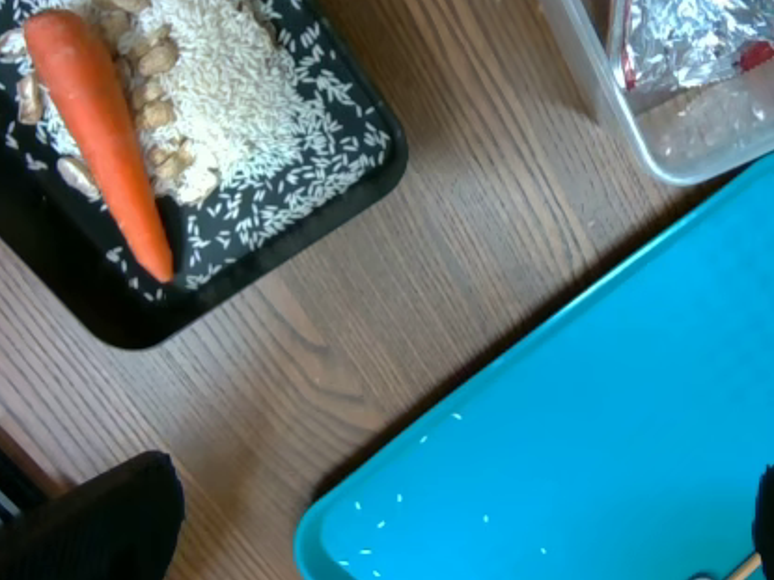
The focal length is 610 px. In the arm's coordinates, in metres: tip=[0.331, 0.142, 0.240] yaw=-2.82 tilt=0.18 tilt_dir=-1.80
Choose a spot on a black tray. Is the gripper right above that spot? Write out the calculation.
Black tray: pixel (55, 230)
Where the gripper would land: (427, 197)
Error right in the picture ≈ -0.192 m
Error up in the picture ≈ -0.014 m
Picture right, in the arm's axes = (cos(yaw), sin(yaw)) = (cos(-2.82), sin(-2.82)) = (-0.949, -0.316)
Picture up, in the arm's axes = (-sin(yaw), cos(yaw)) = (0.316, -0.949)
Move = error right * picture right + error up * picture up = -0.192 * (-0.949, -0.316) + (-0.014) * (0.316, -0.949) = (0.178, 0.074) m
Goal = tip + move = (0.331, 0.142) + (0.178, 0.074) = (0.509, 0.216) m
Distance to move = sqrt(0.178^2 + 0.074^2) = 0.193 m
Lined up (within 0.02 m)? 0.193 >= 0.02, so no
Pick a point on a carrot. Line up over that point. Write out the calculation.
Carrot: pixel (77, 71)
Where the gripper would land: (427, 197)
Error right in the picture ≈ -0.154 m
Error up in the picture ≈ 0.064 m
Picture right, in the arm's axes = (cos(yaw), sin(yaw)) = (cos(-2.82), sin(-2.82)) = (-0.949, -0.316)
Picture up, in the arm's axes = (-sin(yaw), cos(yaw)) = (0.316, -0.949)
Move = error right * picture right + error up * picture up = -0.154 * (-0.949, -0.316) + 0.064 * (0.316, -0.949) = (0.166, -0.012) m
Goal = tip + move = (0.331, 0.142) + (0.166, -0.012) = (0.497, 0.130) m
Distance to move = sqrt(0.166^2 + (-0.012)^2) = 0.166 m
Lined up already (within 0.02 m)? 0.166 >= 0.02, so no
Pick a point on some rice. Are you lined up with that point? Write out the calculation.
Rice: pixel (247, 122)
Where the gripper would land: (427, 197)
Error right in the picture ≈ -0.091 m
Error up in the picture ≈ 0.040 m
Picture right, in the arm's axes = (cos(yaw), sin(yaw)) = (cos(-2.82), sin(-2.82)) = (-0.949, -0.316)
Picture up, in the arm's axes = (-sin(yaw), cos(yaw)) = (0.316, -0.949)
Move = error right * picture right + error up * picture up = -0.091 * (-0.949, -0.316) + 0.040 * (0.316, -0.949) = (0.099, -0.009) m
Goal = tip + move = (0.331, 0.142) + (0.099, -0.009) = (0.430, 0.133) m
Distance to move = sqrt(0.099^2 + (-0.009)^2) = 0.099 m
Lined up (within 0.02 m)? 0.099 >= 0.02, so no
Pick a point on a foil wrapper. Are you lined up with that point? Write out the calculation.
Foil wrapper: pixel (694, 17)
Where the gripper would land: (427, 197)
Error right in the picture ≈ 0.125 m
Error up in the picture ≈ 0.090 m
Picture right, in the arm's axes = (cos(yaw), sin(yaw)) = (cos(-2.82), sin(-2.82)) = (-0.949, -0.316)
Picture up, in the arm's axes = (-sin(yaw), cos(yaw)) = (0.316, -0.949)
Move = error right * picture right + error up * picture up = 0.125 * (-0.949, -0.316) + 0.090 * (0.316, -0.949) = (-0.090, -0.125) m
Goal = tip + move = (0.331, 0.142) + (-0.090, -0.125) = (0.241, 0.017) m
Distance to move = sqrt((-0.090)^2 + (-0.125)^2) = 0.154 m
Lined up (within 0.02 m)? 0.154 >= 0.02, so no
